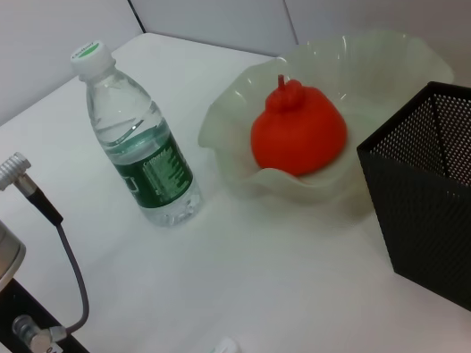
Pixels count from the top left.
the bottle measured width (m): 0.059
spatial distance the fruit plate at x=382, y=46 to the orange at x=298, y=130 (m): 0.123
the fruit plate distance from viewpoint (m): 0.500
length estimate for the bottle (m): 0.178
